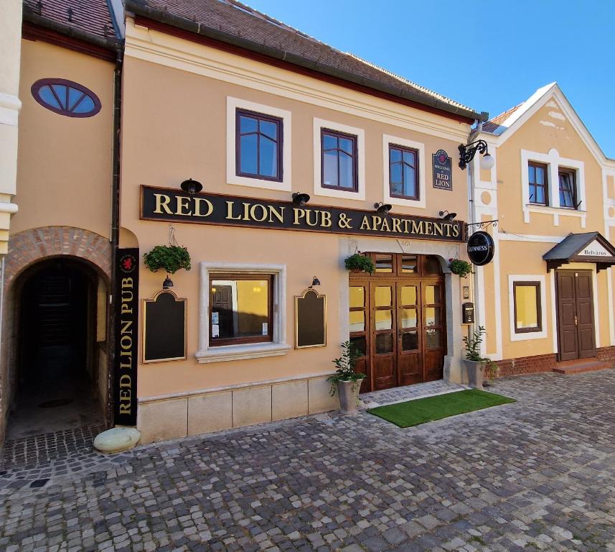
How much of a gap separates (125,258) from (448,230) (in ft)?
22.9

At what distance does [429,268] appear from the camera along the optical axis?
9.09 m

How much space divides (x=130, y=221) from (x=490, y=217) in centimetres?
850

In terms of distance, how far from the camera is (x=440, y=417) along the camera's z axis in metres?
6.76

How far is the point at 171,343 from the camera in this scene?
5.82 metres

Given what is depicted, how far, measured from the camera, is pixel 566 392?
8.36m

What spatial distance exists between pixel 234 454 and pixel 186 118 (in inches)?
208

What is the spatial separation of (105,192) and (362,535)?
18.7ft

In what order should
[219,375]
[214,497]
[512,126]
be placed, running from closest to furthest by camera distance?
[214,497], [219,375], [512,126]

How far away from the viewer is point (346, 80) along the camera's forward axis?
7.50 metres

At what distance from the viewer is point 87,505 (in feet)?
13.1

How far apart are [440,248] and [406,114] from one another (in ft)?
10.4

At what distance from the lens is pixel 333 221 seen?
7.34 meters

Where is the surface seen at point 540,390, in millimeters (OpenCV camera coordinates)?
(5346, 2632, 8523)

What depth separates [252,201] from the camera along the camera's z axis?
257 inches

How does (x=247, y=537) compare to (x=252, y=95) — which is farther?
(x=252, y=95)

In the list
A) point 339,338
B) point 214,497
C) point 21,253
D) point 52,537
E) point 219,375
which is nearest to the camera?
point 52,537

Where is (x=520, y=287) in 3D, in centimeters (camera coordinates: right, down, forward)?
(586, 33, 1020)

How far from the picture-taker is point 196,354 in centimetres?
595

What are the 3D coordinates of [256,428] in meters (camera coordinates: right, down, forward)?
(-0.86, 2.57, 6.28)

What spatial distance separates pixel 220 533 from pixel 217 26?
8.03 meters

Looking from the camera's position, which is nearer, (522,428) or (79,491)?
(79,491)

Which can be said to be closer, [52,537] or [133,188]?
[52,537]
